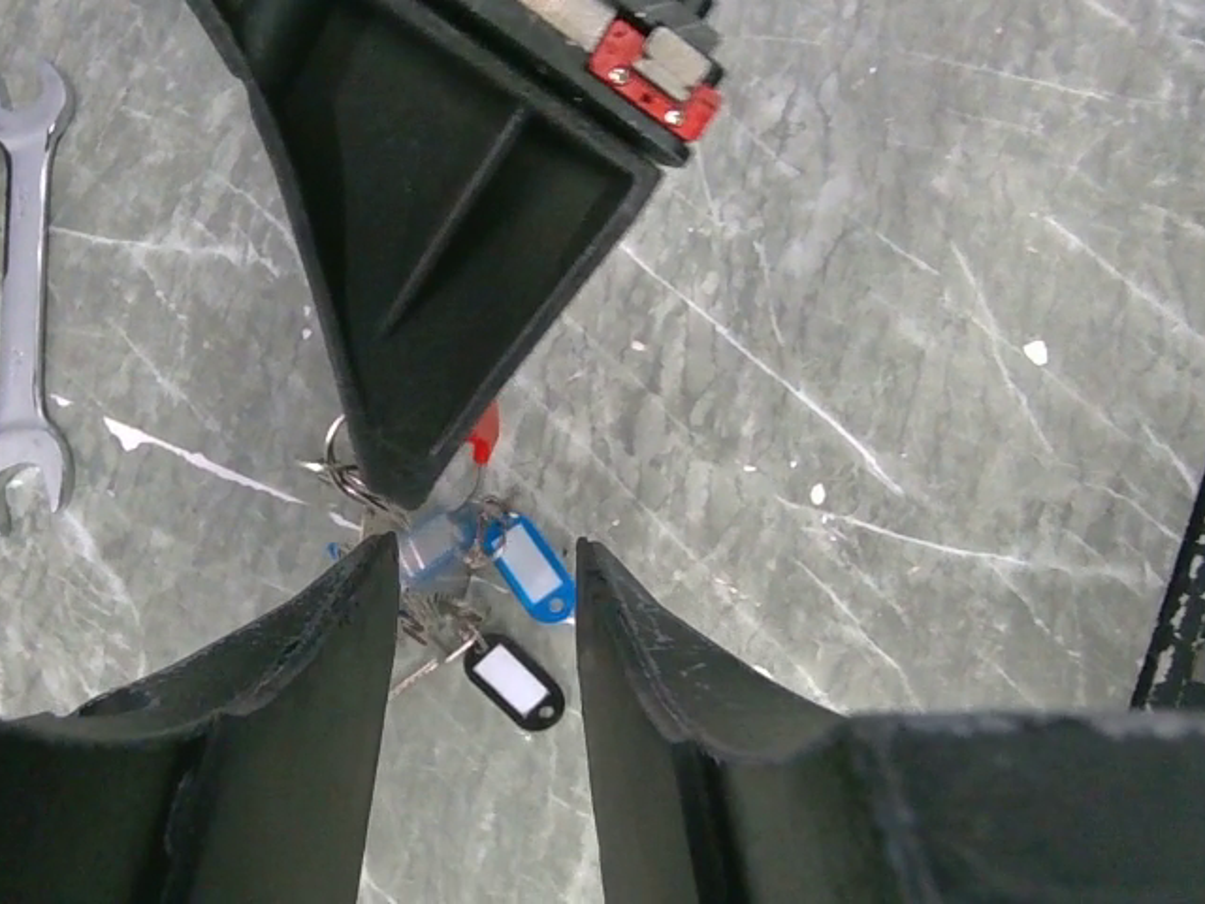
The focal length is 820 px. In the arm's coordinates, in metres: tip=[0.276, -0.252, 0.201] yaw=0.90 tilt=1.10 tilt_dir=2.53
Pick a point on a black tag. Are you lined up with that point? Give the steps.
Black tag: at (507, 677)
Spot straight below the gripper: (553, 594)
Error right in the picture: about -0.018 m
Error up in the picture: about -0.032 m
Picture right, in the arm's axes = (cos(yaw), sin(yaw)) = (cos(0.90), sin(0.90)) = (0.622, 0.783)
Picture up, in the arm's axes = (-sin(yaw), cos(yaw)) = (-0.783, 0.622)
Move = error right * picture right + error up * picture up = -0.018 * (0.622, 0.783) + (-0.032) * (-0.783, 0.622) = (0.014, -0.034) m
Goal = tip + move = (0.276, -0.252) + (0.014, -0.034) = (0.290, -0.286) m
Distance to move = sqrt(0.014^2 + (-0.034)^2) = 0.037 m
Lined up (within 0.02 m)? 0.037 >= 0.02, so no
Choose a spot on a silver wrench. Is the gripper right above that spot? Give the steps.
Silver wrench: at (25, 443)
Spot straight below the gripper: (553, 594)
Error right in the picture: about -0.233 m
Error up in the picture: about 0.062 m
Picture right, in the arm's axes = (cos(yaw), sin(yaw)) = (cos(0.90), sin(0.90)) = (0.622, 0.783)
Picture up, in the arm's axes = (-sin(yaw), cos(yaw)) = (-0.783, 0.622)
Move = error right * picture right + error up * picture up = -0.233 * (0.622, 0.783) + 0.062 * (-0.783, 0.622) = (-0.193, -0.144) m
Goal = tip + move = (0.276, -0.252) + (-0.193, -0.144) = (0.083, -0.396) m
Distance to move = sqrt((-0.193)^2 + (-0.144)^2) = 0.241 m
Lined up (within 0.02 m)? 0.241 >= 0.02, so no
